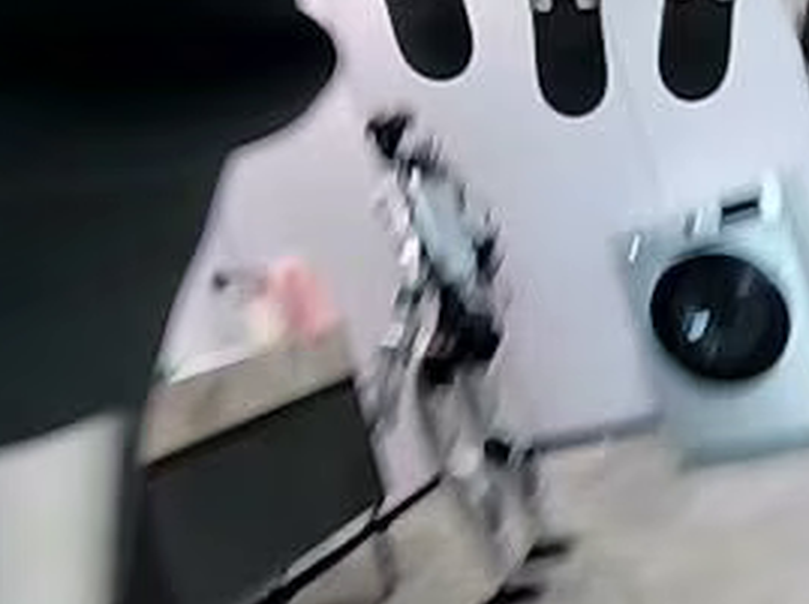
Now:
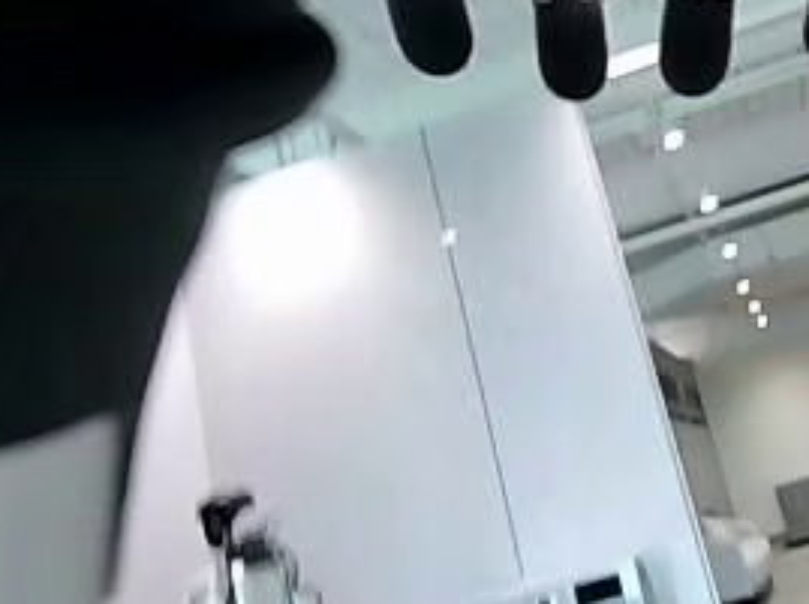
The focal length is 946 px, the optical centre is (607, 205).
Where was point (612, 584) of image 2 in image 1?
[752, 206]
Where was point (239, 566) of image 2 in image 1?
[415, 175]
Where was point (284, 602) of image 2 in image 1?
[456, 216]
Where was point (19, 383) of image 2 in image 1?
on the gripper
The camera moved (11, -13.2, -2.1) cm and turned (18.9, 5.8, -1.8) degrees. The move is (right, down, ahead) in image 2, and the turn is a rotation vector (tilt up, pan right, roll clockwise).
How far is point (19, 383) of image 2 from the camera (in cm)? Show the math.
Match in image 1: it moves with the camera, so can't triangulate
Depth by eye ≈ 9.0 cm
